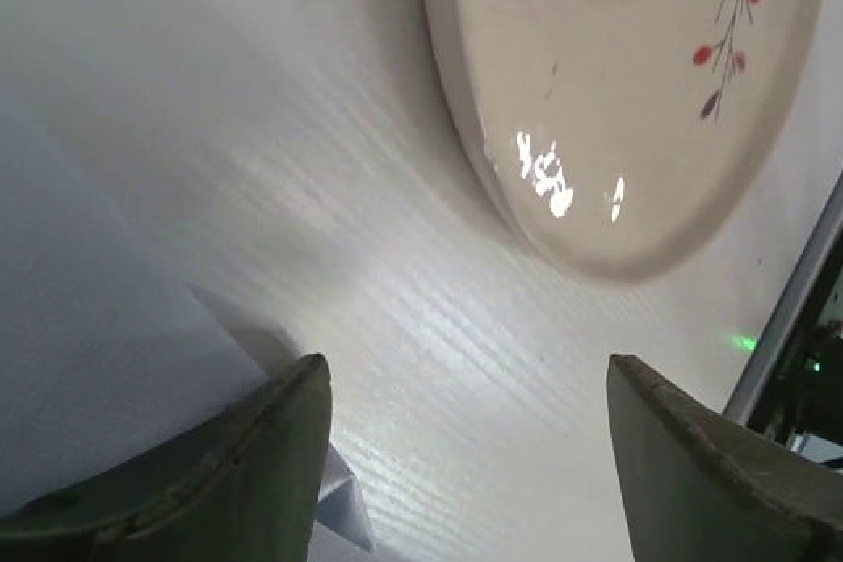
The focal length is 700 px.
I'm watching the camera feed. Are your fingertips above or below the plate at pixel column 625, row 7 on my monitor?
below
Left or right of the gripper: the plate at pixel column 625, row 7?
right
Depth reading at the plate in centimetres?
19.0
